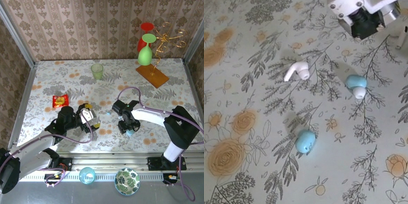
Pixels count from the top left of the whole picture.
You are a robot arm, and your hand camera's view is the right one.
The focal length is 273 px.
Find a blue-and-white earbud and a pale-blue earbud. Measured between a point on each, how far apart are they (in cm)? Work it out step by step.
Blue-and-white earbud: at (356, 84), depth ≈ 27.0 cm
Pale-blue earbud: at (305, 140), depth ≈ 24.2 cm
Offset across the image ≈ 7.2 cm
Depth offset = 27.0 - 24.2 = 2.8 cm
Distance = √(offset across the image² + depth offset²) = √(7.2² + 2.8²) = 7.7 cm
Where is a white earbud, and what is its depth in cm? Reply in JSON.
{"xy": [297, 70], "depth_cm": 30.6}
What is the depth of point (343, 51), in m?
0.320
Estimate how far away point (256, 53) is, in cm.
36.2
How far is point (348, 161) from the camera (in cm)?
23.4
